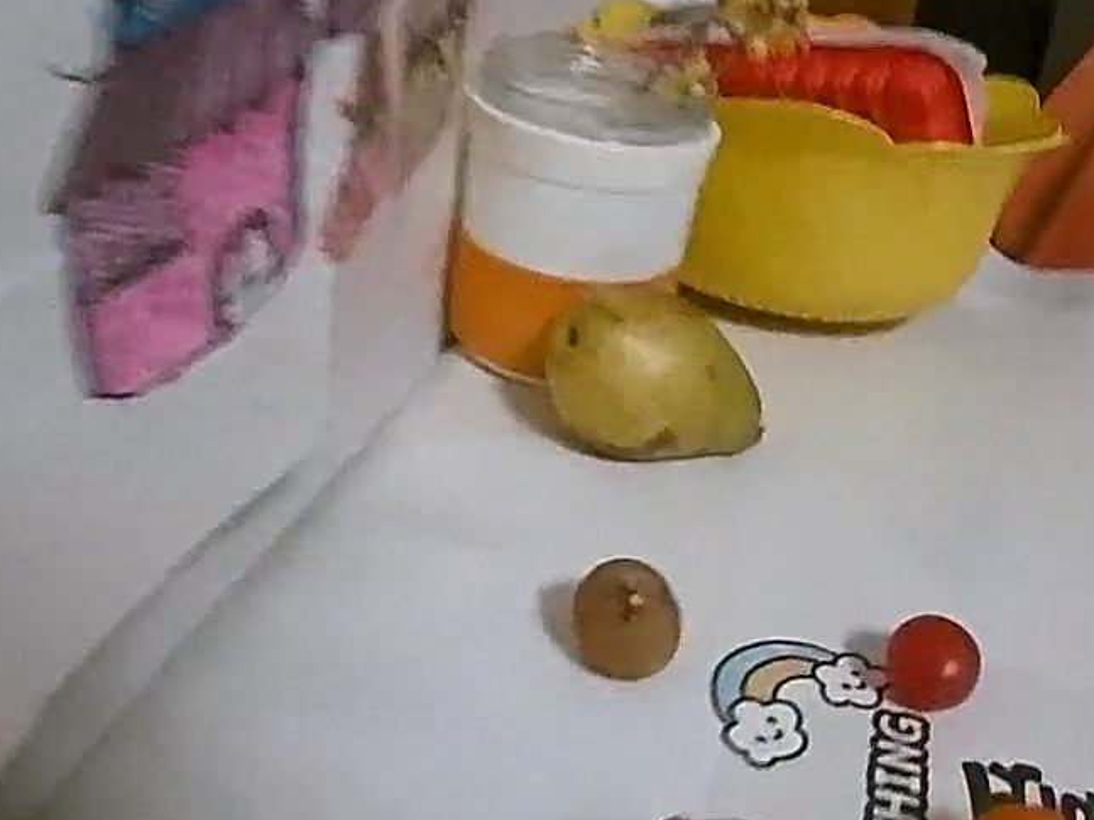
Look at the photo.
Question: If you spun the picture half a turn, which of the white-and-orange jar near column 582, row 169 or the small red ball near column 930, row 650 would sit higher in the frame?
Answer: The small red ball.

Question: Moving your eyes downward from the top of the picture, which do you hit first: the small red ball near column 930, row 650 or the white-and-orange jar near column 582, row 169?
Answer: The white-and-orange jar.

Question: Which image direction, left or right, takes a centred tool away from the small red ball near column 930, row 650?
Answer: Left.

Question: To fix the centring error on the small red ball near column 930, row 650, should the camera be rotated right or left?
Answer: Right.

